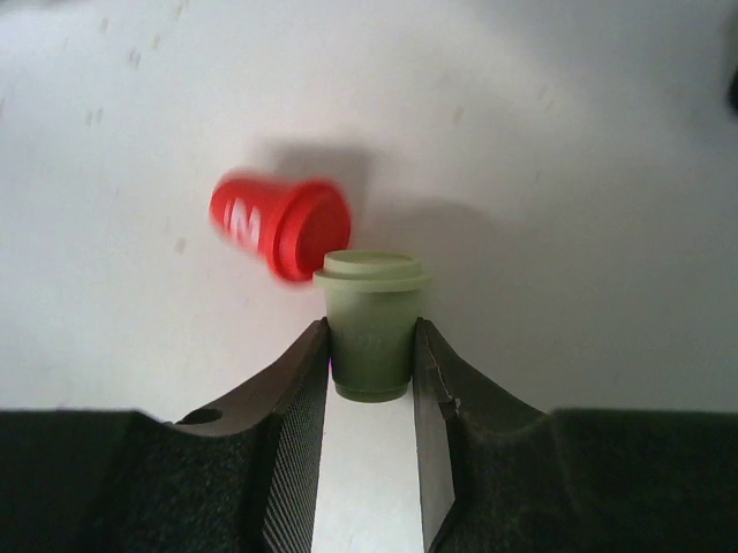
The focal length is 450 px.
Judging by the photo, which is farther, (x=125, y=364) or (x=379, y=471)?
(x=125, y=364)

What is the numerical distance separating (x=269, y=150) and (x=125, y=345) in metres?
0.10

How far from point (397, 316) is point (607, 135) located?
3.30 inches

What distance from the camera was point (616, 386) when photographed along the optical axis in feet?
0.43

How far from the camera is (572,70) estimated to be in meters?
0.14

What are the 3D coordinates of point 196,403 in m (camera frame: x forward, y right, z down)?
(0.177, -0.069, 0.049)

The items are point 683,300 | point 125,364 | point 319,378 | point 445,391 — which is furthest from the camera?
point 125,364

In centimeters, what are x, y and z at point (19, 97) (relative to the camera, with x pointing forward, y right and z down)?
(21.1, -16.6, -8.6)

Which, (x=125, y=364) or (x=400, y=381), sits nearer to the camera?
(x=400, y=381)

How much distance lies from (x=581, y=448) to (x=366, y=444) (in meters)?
0.13

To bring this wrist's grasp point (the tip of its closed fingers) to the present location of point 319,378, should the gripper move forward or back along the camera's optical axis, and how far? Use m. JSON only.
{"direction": "back", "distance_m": 0.041}

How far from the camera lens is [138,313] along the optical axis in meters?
0.19

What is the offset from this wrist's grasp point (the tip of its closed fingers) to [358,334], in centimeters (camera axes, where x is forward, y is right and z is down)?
(-2.1, 0.2, -0.2)

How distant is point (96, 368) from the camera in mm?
193

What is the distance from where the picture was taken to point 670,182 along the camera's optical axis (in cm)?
13.0

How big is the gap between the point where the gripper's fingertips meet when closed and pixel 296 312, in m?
0.03

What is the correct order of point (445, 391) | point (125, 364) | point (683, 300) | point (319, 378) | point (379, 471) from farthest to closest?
point (125, 364) > point (379, 471) > point (683, 300) > point (319, 378) > point (445, 391)

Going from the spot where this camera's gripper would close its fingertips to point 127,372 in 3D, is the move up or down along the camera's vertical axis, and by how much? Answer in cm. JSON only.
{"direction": "down", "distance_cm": 2.1}

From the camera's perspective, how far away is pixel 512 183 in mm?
143

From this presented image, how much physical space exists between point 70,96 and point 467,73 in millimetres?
175

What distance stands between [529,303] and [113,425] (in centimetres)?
12.7

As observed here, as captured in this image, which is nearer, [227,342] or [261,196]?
[261,196]

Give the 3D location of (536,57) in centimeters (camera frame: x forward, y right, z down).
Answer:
(14.2, 5.2, -7.0)

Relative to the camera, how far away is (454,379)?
9.3 cm

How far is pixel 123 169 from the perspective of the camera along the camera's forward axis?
7.51 inches

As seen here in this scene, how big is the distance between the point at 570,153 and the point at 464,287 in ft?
0.17

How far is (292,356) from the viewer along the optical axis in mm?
109
